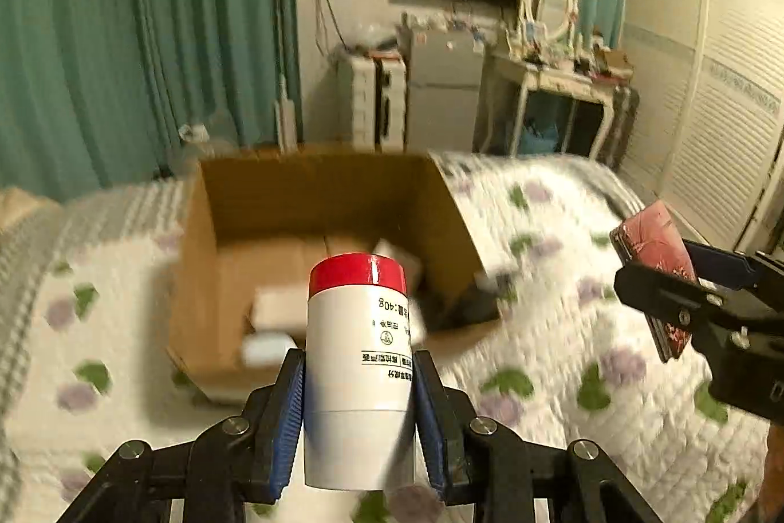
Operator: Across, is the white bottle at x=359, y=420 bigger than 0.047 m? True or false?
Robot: False
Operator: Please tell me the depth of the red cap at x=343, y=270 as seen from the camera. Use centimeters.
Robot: 11.0 cm
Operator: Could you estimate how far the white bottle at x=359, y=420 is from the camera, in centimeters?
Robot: 9.0 cm
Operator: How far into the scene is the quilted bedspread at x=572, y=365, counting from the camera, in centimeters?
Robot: 24.7 cm
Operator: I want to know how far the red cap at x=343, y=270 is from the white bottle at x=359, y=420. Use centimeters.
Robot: 4.6 cm
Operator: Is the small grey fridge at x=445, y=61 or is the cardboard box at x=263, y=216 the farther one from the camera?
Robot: The small grey fridge
